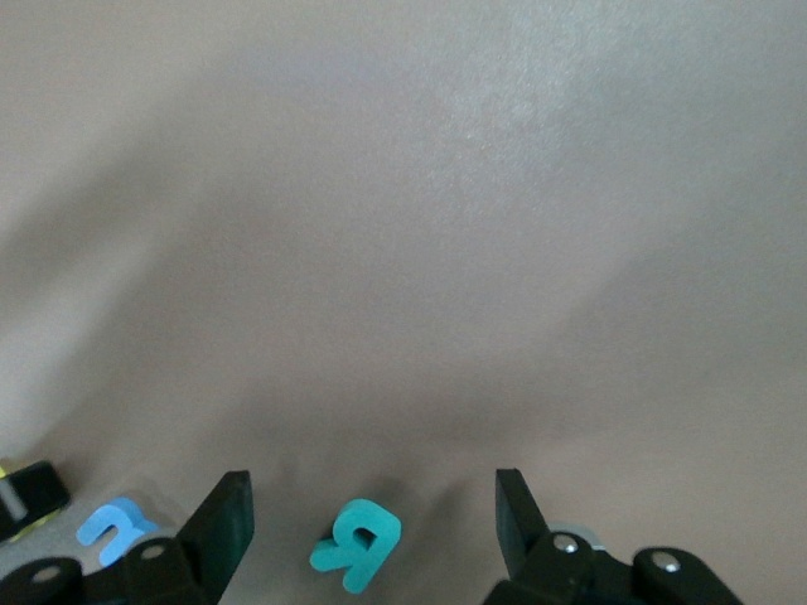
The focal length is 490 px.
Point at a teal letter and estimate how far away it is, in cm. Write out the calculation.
Location: (354, 543)
Edge pixels: (339, 568), (383, 508)
Size in pixels = sqrt((383 - 339)**2 + (568 - 508)**2) = 74 px
Real size ~ 3.0 cm
Depth = focal length * real size / size in pixels = 490 * 3.0 / 74 = 19.9 cm
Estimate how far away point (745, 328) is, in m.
0.188
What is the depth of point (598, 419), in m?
0.195
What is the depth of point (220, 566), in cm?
12.5
